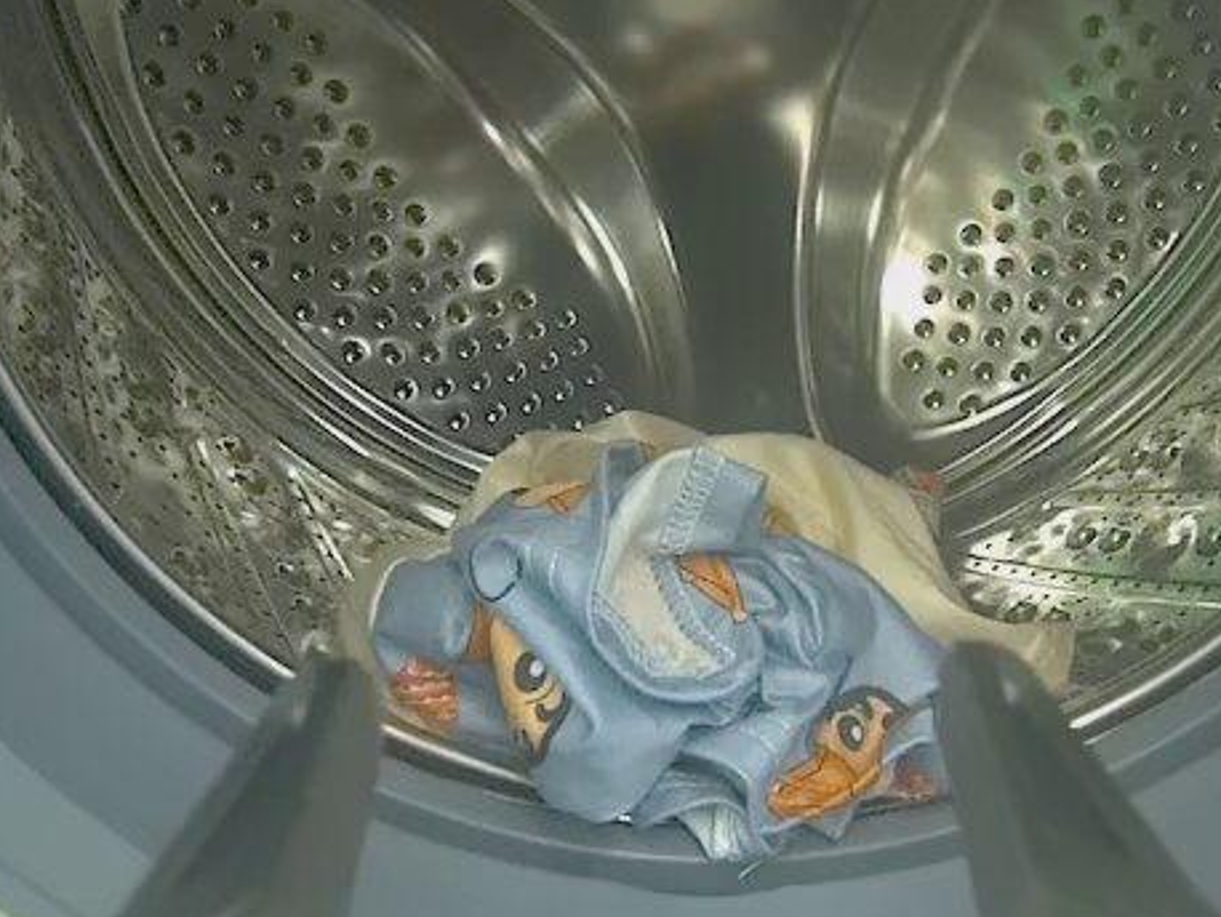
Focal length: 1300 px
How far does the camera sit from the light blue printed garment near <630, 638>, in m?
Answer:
about 0.289 m
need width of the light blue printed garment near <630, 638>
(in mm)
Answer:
about 110 mm
